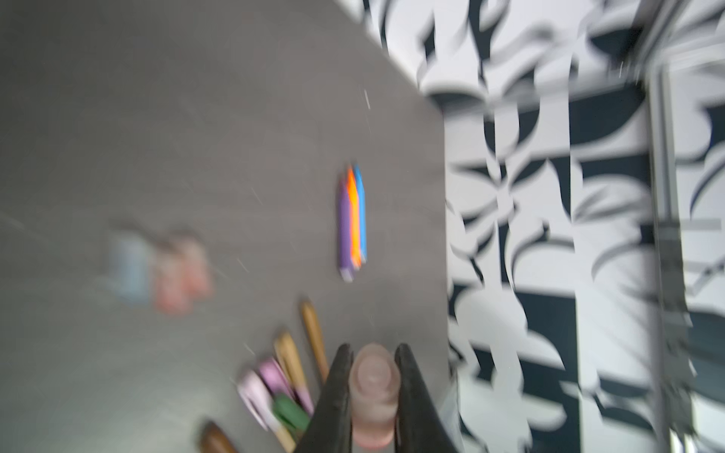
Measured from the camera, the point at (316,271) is thirty centimetres away.
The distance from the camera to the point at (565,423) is sixty-two centimetres.
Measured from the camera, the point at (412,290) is fifty-three centimetres away.
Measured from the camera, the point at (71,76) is fifteen centimetres away.
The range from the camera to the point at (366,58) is forty-one centimetres.
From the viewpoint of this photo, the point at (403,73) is fifty-two centimetres away.
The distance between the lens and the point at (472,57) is fifty-five centimetres.
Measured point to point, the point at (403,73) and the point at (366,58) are fourteen centimetres apart.
